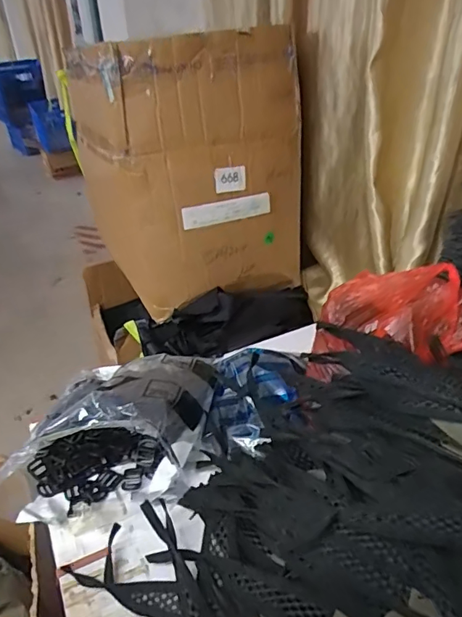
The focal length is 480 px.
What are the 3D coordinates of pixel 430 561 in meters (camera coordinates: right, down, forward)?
(0.169, 0.214, 0.404)

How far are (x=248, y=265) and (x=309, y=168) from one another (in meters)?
0.32

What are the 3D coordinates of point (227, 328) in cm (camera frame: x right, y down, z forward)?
(-0.7, 4.5, 107.3)

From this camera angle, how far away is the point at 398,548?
430 millimetres

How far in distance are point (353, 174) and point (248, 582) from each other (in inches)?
38.70

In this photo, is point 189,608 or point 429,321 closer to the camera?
point 189,608

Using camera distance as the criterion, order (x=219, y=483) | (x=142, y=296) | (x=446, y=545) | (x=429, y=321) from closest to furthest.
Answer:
(x=446, y=545), (x=219, y=483), (x=429, y=321), (x=142, y=296)

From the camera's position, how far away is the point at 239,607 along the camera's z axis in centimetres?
45.8

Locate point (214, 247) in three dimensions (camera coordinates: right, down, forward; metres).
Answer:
(-0.039, -0.139, 1.113)

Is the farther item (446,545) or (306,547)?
(306,547)

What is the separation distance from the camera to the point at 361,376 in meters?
0.53

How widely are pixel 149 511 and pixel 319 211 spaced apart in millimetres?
956

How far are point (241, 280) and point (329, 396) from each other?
67.7 centimetres

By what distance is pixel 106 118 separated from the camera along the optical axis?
1.07 metres

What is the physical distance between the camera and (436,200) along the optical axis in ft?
2.93

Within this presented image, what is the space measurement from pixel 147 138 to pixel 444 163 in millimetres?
558

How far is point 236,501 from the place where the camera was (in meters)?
0.51

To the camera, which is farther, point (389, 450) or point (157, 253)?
point (157, 253)

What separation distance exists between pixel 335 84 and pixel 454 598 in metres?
1.05

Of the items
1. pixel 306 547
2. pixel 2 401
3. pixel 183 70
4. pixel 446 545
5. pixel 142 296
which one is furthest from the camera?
pixel 2 401

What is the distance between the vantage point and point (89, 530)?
55.2 cm

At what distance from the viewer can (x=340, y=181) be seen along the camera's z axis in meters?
1.22

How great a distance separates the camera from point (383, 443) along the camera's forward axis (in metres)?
0.49
